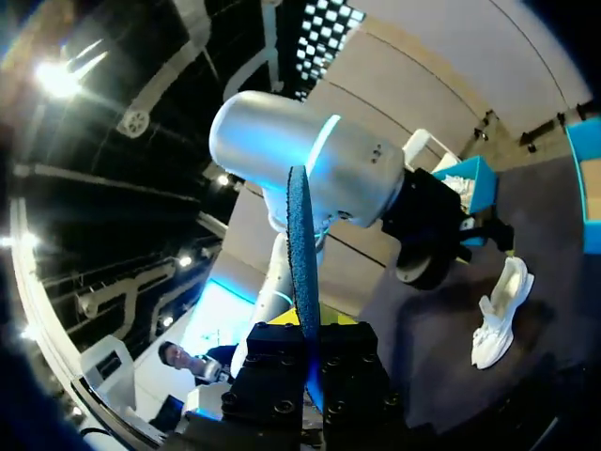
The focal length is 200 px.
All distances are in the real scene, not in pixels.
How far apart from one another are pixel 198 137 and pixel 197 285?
15.144 ft

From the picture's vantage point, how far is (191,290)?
18.111 feet

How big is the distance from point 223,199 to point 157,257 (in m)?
2.894

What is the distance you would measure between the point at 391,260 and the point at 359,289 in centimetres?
107.7

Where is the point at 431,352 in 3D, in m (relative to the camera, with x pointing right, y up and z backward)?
(0.388, -0.400, -0.474)

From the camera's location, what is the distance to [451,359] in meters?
0.387

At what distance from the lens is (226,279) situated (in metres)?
1.988

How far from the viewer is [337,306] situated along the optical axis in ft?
7.131

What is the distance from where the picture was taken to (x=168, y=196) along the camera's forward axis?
4.226 metres

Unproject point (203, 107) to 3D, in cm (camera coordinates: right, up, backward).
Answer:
(-277.1, 311.0, -369.5)

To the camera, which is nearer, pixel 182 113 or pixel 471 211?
pixel 471 211

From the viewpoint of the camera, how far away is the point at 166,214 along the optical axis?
173.05 inches

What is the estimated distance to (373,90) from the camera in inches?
64.01

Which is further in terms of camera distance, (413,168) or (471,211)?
(413,168)

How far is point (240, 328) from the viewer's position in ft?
6.059

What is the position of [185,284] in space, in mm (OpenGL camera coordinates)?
(-4297, -1783, -5479)

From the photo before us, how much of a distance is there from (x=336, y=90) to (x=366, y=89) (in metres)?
0.319

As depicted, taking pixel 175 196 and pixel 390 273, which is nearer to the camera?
pixel 390 273

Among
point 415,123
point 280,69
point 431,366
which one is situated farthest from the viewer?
point 280,69

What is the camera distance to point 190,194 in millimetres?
4917

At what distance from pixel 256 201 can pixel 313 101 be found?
1.204 m

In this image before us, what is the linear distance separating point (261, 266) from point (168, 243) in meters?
4.853

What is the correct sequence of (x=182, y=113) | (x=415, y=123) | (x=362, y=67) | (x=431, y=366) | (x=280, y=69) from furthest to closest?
(x=280, y=69), (x=182, y=113), (x=415, y=123), (x=362, y=67), (x=431, y=366)
